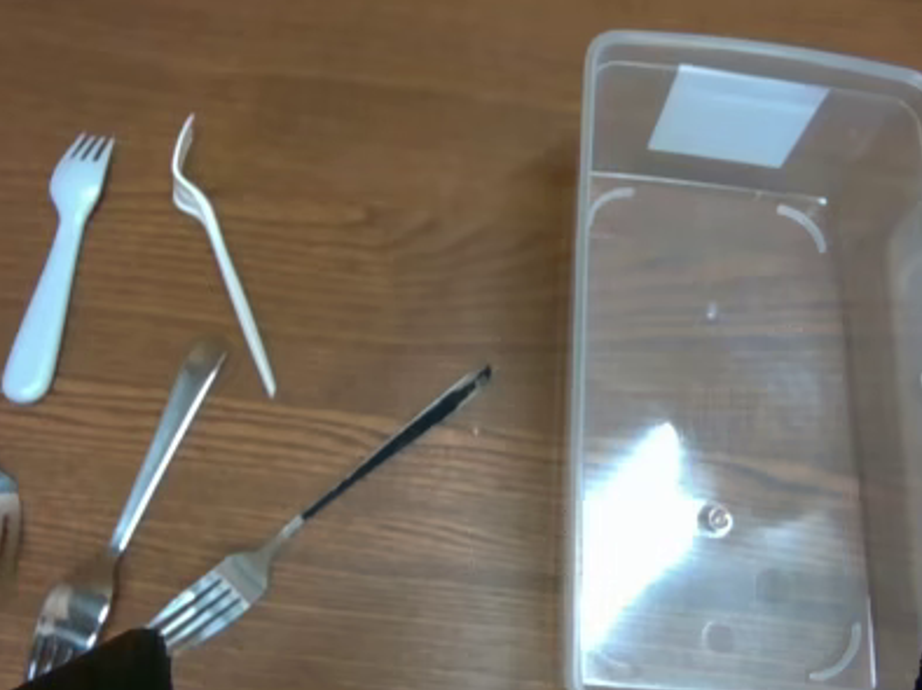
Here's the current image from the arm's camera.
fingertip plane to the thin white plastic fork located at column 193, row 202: 34.5 cm
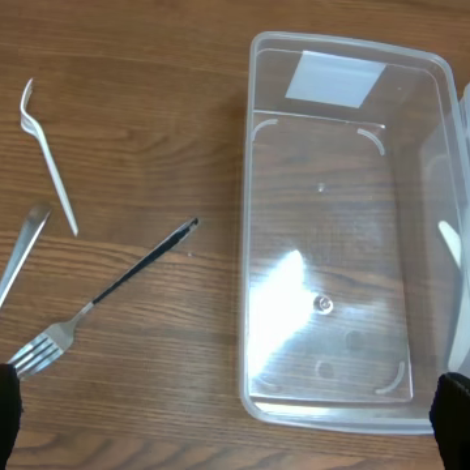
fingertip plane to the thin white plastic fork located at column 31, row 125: 34.4 cm
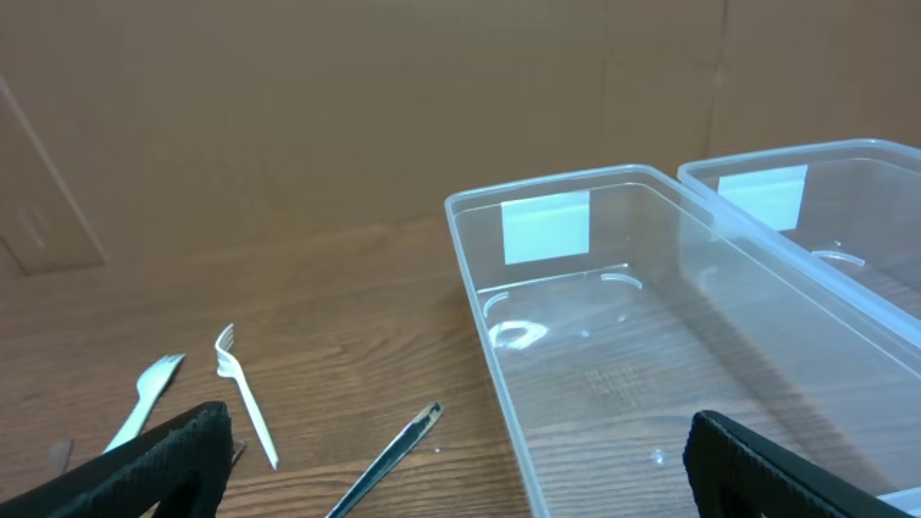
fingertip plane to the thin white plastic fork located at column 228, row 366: 24.1 cm
